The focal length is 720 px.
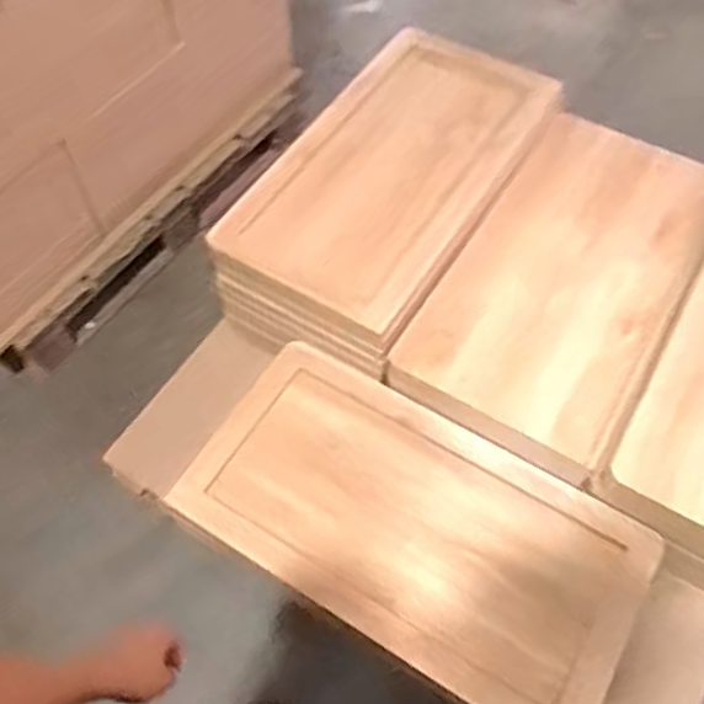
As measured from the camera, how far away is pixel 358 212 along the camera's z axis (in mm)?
1338

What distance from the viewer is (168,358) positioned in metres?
1.717

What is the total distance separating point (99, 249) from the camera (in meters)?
1.625

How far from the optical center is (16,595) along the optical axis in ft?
4.926

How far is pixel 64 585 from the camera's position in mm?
1498

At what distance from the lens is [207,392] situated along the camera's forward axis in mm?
1443

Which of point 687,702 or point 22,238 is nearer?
point 687,702

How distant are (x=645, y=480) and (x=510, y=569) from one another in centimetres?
25.8

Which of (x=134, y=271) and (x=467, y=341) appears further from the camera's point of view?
(x=134, y=271)

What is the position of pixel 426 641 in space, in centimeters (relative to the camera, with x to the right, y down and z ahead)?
(11.5, 44.7, 111.1)

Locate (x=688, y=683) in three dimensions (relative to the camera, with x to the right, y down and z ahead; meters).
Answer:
(0.538, 0.530, 1.151)

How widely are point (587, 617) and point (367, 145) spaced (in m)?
0.937

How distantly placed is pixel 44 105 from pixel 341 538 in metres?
0.966

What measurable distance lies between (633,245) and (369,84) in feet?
2.076

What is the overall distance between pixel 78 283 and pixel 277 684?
0.947m

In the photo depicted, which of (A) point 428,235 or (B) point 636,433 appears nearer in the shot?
(B) point 636,433

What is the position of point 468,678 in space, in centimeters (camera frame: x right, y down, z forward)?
(17.4, 48.9, 107.8)

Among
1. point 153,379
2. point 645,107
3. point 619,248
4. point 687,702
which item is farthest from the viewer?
point 645,107

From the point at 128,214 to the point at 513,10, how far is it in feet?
4.428

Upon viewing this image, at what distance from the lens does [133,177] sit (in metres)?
1.625

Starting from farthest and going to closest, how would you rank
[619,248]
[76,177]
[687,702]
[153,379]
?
[153,379] → [76,177] → [619,248] → [687,702]

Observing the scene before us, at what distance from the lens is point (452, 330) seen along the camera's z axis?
1270mm

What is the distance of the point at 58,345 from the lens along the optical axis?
5.563ft
